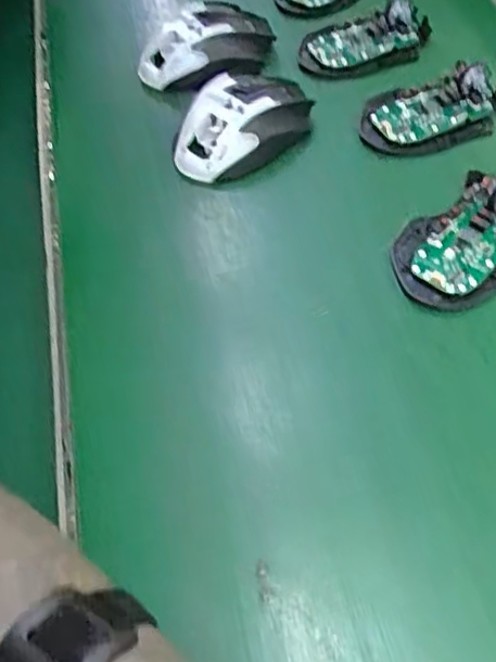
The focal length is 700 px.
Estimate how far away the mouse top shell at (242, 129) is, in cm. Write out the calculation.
Edges: (177, 130), (310, 130)
Real size ≈ 9.6 cm
Size in pixels = 310 − 177 = 133 px
Depth = focal length × real size / size in pixels = 700 × 9.6 / 133 = 50.5 cm
